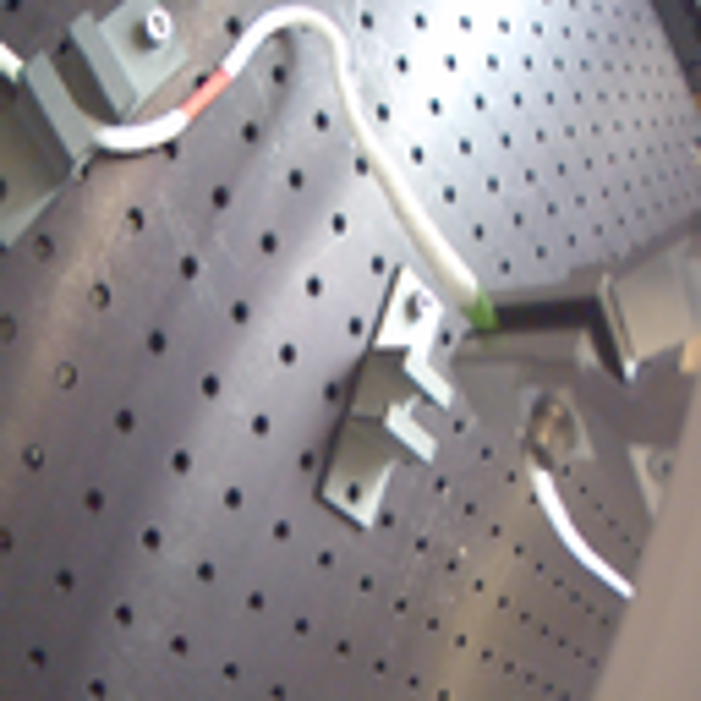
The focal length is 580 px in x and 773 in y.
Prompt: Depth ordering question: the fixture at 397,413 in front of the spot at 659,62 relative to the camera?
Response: Yes

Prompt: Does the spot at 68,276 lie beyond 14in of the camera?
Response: No

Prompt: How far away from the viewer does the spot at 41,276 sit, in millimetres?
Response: 178mm

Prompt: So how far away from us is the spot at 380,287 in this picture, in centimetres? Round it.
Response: 26cm

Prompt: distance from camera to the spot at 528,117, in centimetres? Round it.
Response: 32cm

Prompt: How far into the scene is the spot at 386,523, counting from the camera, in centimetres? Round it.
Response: 27cm

